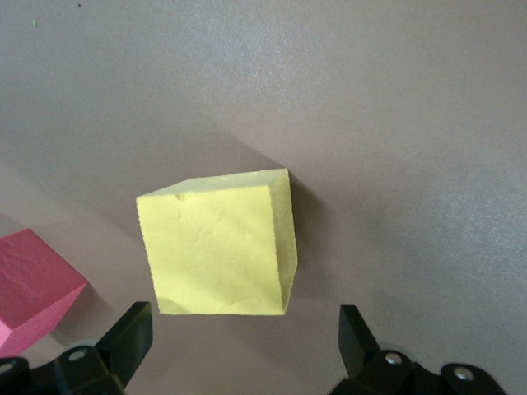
### Suppose the red block at (41, 285) gets flicked horizontally so it leaves the picture as soon as possible. Does it go right or left?
left

### If a flash went off at the camera, which object would its light reach last, the red block at (41, 285) or the yellow block at (218, 234)?
the red block

### Would a stick that only spans the distance from the camera to the yellow block at (218, 234) be long enough to touch the red block at (41, 285) from the camera?
no

### Which image direction, left or right, takes a centred tool away from the red block at (41, 285)?
right

